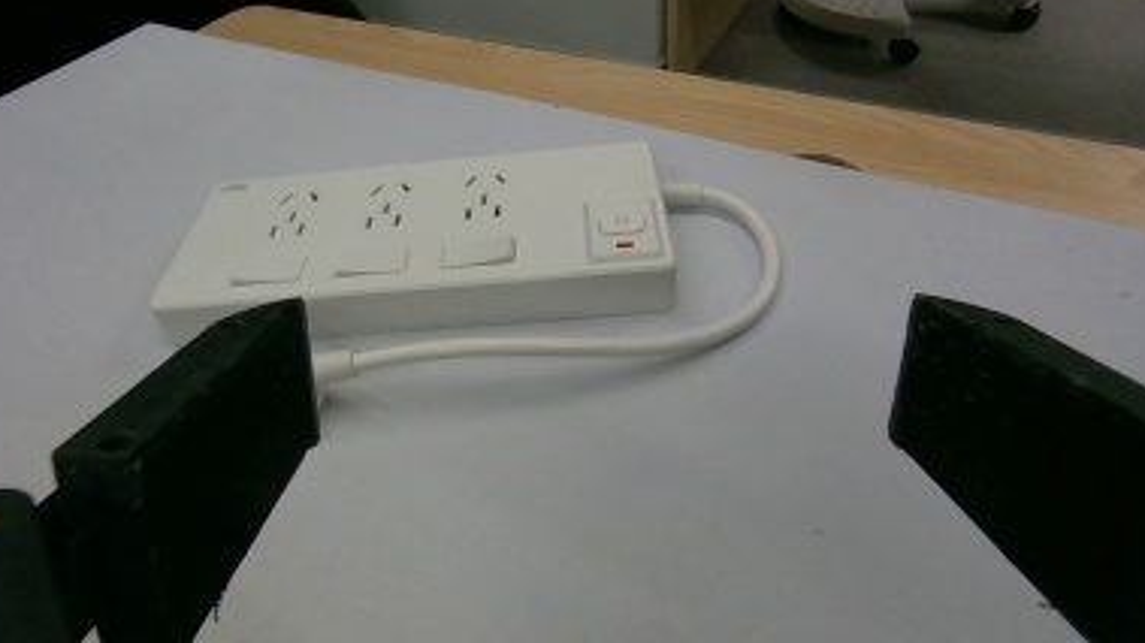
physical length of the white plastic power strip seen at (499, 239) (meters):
0.211
